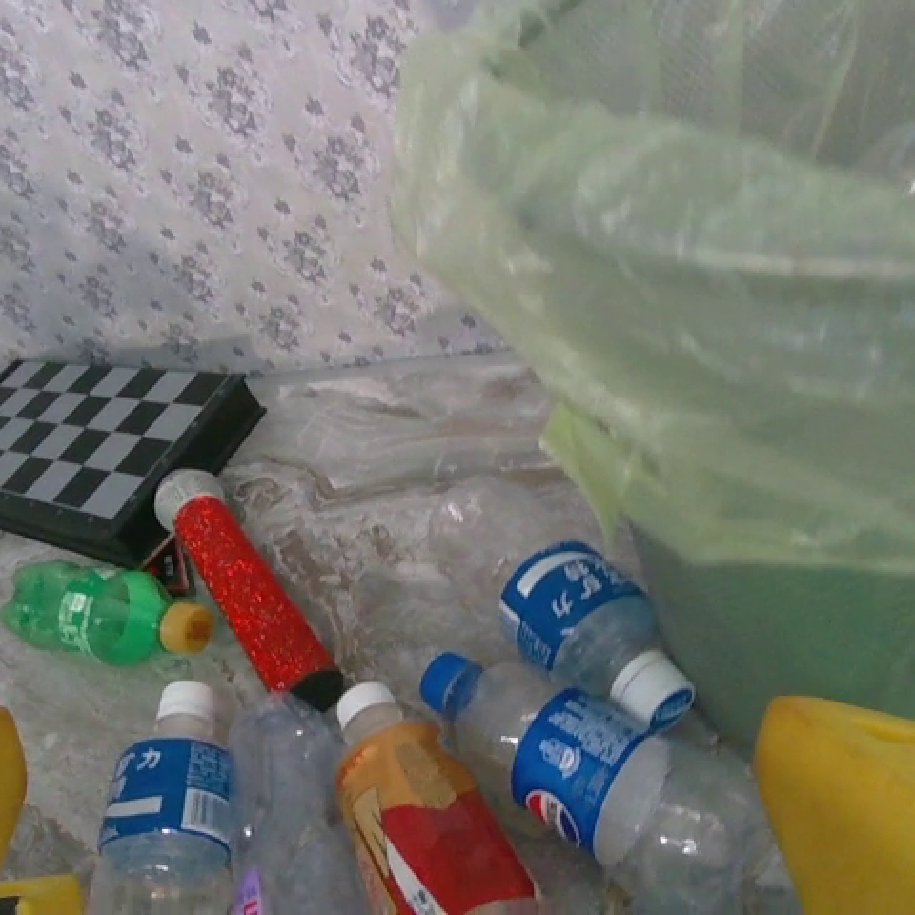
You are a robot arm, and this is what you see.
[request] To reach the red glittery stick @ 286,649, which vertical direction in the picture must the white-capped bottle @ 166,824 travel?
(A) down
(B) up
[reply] B
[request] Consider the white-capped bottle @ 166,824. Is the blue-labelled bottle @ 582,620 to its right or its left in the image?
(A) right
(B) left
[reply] A
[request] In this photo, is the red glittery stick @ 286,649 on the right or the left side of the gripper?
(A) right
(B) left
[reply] B
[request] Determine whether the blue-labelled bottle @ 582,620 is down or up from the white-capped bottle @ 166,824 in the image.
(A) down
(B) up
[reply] B
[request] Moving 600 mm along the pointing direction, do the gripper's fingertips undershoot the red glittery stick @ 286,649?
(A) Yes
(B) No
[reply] B
